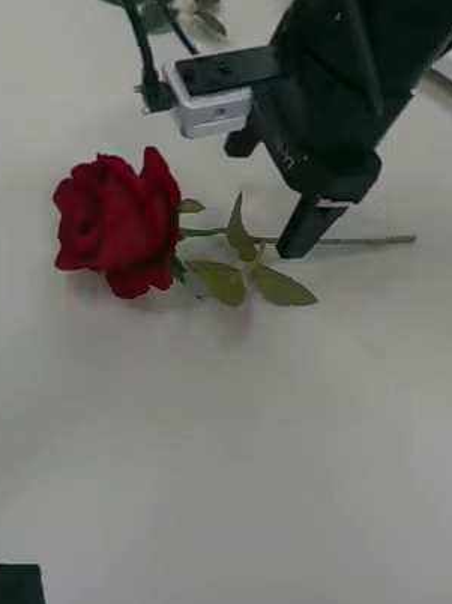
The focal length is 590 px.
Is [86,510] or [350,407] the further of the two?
[350,407]

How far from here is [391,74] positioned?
302 millimetres

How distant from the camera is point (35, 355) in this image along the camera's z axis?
1.166 ft

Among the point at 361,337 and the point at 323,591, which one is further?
the point at 361,337

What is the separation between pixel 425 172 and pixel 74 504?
461 millimetres

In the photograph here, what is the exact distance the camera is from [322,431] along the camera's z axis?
0.387 m

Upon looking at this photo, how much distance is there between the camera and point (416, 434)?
40.8cm

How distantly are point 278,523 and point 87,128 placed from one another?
12.84 inches

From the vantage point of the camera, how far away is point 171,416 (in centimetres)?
36.1

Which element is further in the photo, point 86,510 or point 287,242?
point 287,242

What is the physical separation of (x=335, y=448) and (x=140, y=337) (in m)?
0.146

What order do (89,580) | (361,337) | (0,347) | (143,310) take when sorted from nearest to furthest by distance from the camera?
1. (89,580)
2. (0,347)
3. (143,310)
4. (361,337)

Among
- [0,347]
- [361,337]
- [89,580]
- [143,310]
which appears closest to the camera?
[89,580]

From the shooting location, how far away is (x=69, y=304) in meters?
0.381

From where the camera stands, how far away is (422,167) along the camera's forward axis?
592mm

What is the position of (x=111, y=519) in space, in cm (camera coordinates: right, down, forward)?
(-6.0, 11.5, 31.9)

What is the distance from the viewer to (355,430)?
0.395 m

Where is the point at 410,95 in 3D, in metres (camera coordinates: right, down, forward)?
(0.105, -0.117, 0.324)

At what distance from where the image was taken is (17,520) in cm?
30.5

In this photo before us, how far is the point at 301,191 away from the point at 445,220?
10.40 inches

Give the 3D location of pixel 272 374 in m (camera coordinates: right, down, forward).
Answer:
(0.032, 0.049, 0.398)

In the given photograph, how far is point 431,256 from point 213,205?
20.4 cm

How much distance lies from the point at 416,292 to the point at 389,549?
21.5cm
